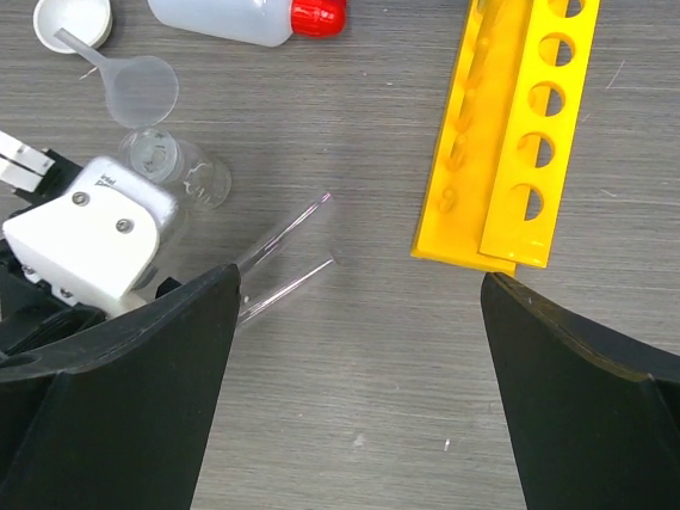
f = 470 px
Horizontal move in the image needed to bring the yellow holed rack seen at (482, 102) to the small white dish seen at (76, 6): left.
Toward the small white dish seen at (76, 6), the yellow holed rack seen at (482, 102) must move in the image in this vertical direction: up.
